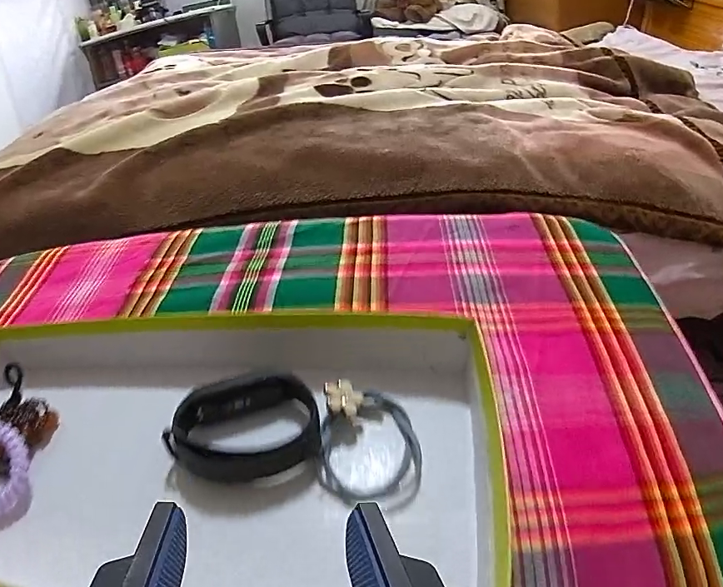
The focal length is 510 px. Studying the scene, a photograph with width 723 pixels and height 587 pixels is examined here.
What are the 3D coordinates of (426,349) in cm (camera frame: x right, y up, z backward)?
(3.1, -2.5, -23.8)

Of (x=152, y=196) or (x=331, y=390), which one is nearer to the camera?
(x=331, y=390)

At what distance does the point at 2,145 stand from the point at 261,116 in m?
1.528

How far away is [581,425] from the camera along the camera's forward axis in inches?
8.55

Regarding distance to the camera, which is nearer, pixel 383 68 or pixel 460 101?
pixel 460 101

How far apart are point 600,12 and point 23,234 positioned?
218.1 cm

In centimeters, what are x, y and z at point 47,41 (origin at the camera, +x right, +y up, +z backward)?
(-138.0, 129.3, -189.8)

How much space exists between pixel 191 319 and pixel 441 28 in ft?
7.970

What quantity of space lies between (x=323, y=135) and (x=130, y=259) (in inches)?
18.18

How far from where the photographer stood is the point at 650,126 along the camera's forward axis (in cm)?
80.7

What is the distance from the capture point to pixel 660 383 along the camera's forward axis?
235 millimetres

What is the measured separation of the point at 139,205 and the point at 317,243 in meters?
0.421

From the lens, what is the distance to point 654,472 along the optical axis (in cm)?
19.2

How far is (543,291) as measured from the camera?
0.304 meters

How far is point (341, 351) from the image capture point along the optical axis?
0.800 ft

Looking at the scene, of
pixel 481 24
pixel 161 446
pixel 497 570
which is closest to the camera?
pixel 497 570

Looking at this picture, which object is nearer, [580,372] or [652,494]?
[652,494]

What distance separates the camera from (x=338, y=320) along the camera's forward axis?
0.239 meters

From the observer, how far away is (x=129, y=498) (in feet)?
0.620

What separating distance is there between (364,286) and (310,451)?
5.33 inches

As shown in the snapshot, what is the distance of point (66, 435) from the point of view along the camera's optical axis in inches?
8.64

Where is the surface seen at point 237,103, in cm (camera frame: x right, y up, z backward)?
(-22.5, 38.2, -94.7)

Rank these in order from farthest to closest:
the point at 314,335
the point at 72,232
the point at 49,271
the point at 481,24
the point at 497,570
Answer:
the point at 481,24 > the point at 72,232 > the point at 49,271 > the point at 314,335 > the point at 497,570
